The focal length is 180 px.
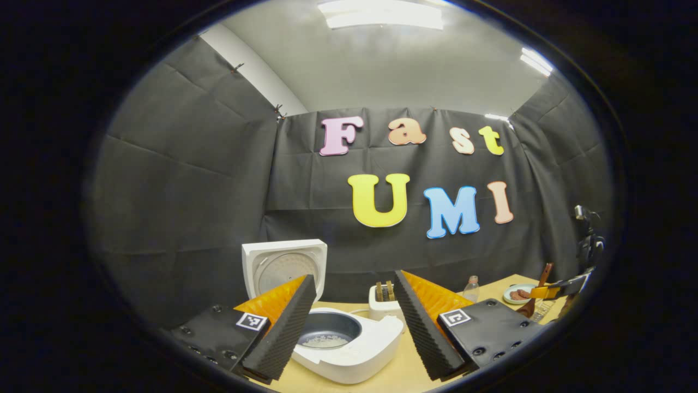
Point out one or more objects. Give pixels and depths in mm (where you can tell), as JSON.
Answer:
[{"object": "rice cooker", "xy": [349, 349]}, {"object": "cooker lid", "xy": [283, 267], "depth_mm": 403}]

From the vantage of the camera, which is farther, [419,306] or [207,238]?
[207,238]

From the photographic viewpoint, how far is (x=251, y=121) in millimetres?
905

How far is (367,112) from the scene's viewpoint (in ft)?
3.623

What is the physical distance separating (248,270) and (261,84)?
92.26 inches

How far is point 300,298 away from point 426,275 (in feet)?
2.897

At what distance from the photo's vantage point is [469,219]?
0.811m

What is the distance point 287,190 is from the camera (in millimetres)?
1019

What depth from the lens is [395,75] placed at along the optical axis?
1.752m

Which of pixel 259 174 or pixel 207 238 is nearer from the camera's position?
pixel 207 238

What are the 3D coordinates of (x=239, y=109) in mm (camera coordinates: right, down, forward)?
(-671, -616, 765)

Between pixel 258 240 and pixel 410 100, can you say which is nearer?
pixel 258 240

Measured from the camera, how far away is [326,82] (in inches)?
80.39

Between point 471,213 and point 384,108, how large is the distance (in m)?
0.981

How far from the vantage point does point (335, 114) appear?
3.754ft

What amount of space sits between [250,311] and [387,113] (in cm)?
130.5

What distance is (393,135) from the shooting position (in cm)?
101.7

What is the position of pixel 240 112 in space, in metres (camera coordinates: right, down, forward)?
(-0.667, -0.596, 0.782)
